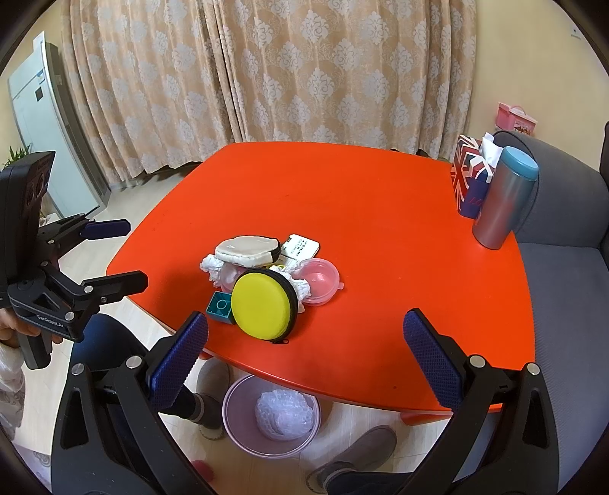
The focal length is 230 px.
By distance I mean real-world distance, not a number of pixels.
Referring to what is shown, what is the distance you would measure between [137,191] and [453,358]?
2148mm

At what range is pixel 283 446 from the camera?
1.415 feet

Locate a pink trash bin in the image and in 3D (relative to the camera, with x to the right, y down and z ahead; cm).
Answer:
(272, 417), at (-8.8, 47.8, 52.4)

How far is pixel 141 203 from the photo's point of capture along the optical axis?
1427 millimetres

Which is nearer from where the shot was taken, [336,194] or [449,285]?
[449,285]

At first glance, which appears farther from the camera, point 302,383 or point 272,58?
point 272,58

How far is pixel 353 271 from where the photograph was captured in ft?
0.978

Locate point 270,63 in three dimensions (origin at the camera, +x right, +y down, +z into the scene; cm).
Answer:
(-16.2, -89.0, 87.1)

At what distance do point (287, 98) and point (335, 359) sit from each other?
1.221m

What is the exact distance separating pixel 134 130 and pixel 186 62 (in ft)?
2.116

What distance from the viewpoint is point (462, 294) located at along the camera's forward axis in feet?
0.829

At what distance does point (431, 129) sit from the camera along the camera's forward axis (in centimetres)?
104.9

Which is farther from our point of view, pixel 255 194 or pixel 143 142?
pixel 143 142

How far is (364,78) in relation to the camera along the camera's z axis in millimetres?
903

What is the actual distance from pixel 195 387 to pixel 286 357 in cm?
60.1

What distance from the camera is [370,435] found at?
17.99 inches

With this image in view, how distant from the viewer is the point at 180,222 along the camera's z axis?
40.6 centimetres

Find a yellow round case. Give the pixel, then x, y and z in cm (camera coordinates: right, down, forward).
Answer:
(263, 305), at (-4.0, 5.8, 22.4)

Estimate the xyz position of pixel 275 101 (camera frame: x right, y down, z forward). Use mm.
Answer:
(-147, -747, 1035)
